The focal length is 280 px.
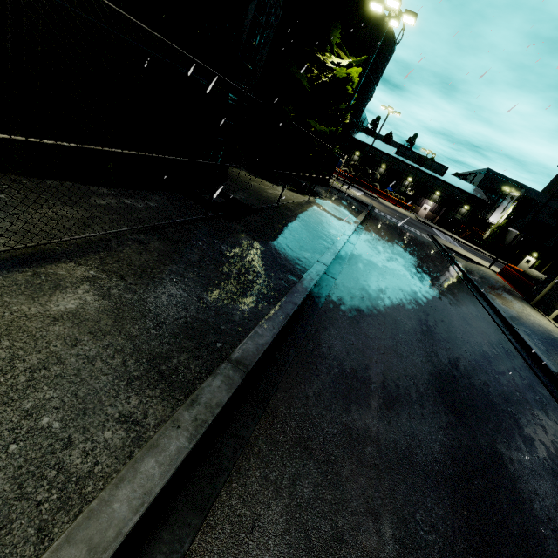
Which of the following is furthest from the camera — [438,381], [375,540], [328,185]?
[328,185]

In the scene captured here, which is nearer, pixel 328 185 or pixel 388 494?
pixel 388 494

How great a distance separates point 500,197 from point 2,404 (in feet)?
228

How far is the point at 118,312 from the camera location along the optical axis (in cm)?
363

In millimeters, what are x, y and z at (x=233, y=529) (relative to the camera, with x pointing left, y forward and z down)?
(381, 2322, 2086)

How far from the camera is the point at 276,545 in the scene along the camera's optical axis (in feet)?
7.73

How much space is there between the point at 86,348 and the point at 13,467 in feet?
3.81

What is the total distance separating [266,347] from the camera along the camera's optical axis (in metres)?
3.94

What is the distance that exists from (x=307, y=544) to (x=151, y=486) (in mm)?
1478

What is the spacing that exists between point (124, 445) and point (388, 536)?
9.05ft

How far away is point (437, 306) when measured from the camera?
10.1 metres

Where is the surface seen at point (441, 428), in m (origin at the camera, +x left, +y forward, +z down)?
(-2.63, 4.52, 2.42)

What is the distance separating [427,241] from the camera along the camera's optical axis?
25984 millimetres

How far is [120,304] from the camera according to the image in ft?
12.3

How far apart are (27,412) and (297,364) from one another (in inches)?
124

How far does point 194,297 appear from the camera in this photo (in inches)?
187

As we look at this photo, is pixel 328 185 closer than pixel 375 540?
No

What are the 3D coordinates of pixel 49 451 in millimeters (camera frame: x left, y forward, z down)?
(1965, 2387, 1473)

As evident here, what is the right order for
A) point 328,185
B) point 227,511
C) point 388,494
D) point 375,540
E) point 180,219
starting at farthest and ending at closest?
point 328,185
point 180,219
point 388,494
point 375,540
point 227,511

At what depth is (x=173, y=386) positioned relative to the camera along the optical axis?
337cm

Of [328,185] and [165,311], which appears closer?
[165,311]

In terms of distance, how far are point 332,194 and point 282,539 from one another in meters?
24.6

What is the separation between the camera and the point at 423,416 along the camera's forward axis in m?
4.58
